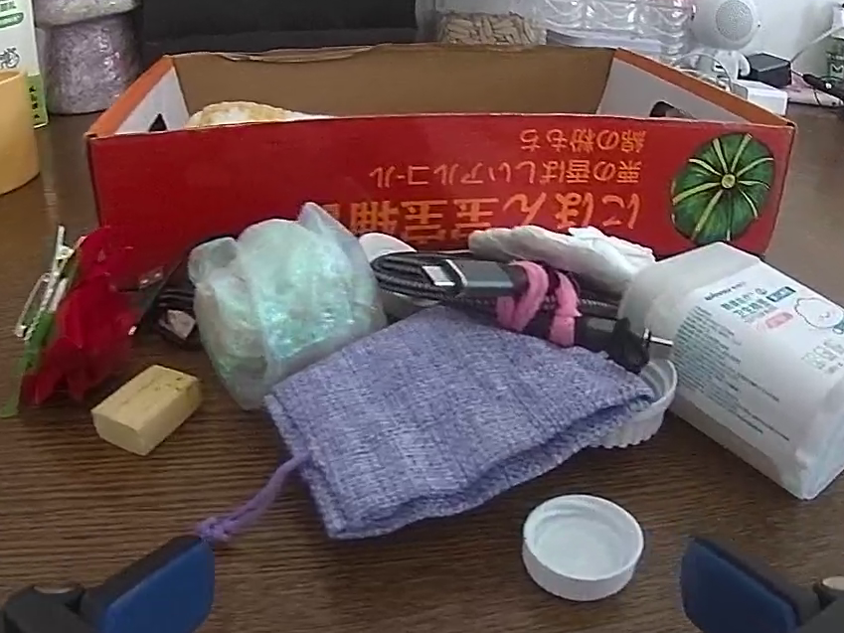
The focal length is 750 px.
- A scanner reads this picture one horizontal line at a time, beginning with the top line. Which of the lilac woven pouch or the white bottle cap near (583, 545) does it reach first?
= the lilac woven pouch
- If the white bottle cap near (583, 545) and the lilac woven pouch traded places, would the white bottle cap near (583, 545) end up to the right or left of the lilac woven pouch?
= left
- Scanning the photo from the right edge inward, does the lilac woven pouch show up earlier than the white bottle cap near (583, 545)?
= no
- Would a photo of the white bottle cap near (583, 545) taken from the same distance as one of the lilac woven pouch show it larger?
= no
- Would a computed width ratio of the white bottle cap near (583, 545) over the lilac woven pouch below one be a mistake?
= no
